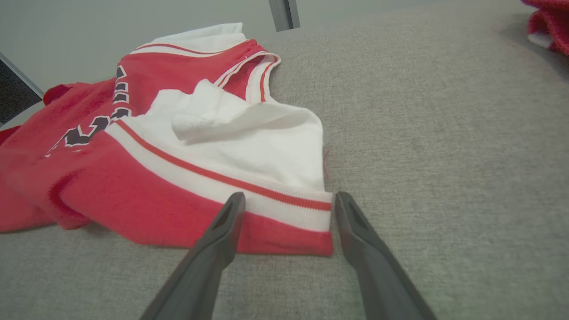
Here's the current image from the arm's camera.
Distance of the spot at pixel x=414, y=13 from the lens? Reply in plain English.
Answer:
The distance between the lens and the spot at pixel x=414, y=13 is 24.9 centimeters.
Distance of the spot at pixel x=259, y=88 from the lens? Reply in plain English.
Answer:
The distance between the lens and the spot at pixel x=259, y=88 is 18.4 centimeters.
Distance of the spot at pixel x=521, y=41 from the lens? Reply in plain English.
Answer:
The distance between the lens and the spot at pixel x=521, y=41 is 16.4 centimeters.
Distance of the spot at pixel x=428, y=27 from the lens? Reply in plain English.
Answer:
The distance between the lens and the spot at pixel x=428, y=27 is 21.5 centimeters.
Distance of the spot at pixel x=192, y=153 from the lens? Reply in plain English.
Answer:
The distance between the lens and the spot at pixel x=192, y=153 is 12.5 centimeters.
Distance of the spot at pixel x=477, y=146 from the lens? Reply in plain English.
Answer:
The distance between the lens and the spot at pixel x=477, y=146 is 11.3 centimeters.
